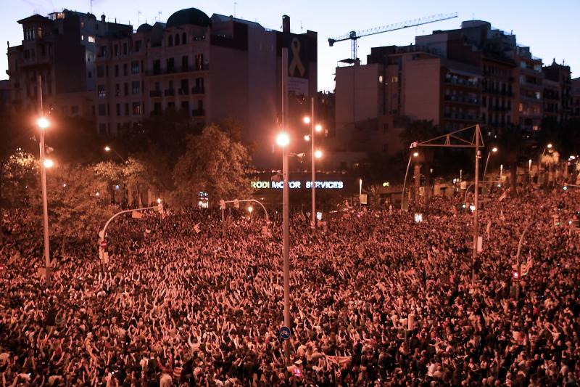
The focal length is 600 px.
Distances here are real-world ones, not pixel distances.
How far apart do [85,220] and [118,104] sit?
46.5m

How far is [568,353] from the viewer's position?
13.1 m

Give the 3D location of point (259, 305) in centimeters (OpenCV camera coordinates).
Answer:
(-89, 329, 1778)

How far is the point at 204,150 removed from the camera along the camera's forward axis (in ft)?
147

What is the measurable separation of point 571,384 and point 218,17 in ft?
211

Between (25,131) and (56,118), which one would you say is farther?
(56,118)

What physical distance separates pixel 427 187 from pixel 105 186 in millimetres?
31441

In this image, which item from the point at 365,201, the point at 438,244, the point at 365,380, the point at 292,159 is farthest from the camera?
the point at 292,159

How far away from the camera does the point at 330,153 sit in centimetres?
6975

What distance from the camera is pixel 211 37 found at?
206ft

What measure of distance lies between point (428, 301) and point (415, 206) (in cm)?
3105

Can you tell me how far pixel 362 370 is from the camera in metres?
12.4

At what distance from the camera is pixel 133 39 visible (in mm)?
71938

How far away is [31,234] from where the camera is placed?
32812mm

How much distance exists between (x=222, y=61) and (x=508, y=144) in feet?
108

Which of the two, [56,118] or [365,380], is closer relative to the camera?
[365,380]

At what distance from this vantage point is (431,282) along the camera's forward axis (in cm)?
1950

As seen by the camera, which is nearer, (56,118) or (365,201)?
(365,201)

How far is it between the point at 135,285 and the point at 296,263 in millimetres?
6976

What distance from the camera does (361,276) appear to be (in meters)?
21.2

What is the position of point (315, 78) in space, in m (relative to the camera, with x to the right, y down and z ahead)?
(3.03, -13.98, 73.06)

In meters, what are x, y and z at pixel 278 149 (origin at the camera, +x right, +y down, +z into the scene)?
(-1.18, -4.57, 63.28)

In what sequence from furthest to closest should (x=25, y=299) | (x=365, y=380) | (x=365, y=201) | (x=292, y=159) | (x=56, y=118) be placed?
(x=292, y=159) > (x=56, y=118) > (x=365, y=201) > (x=25, y=299) > (x=365, y=380)
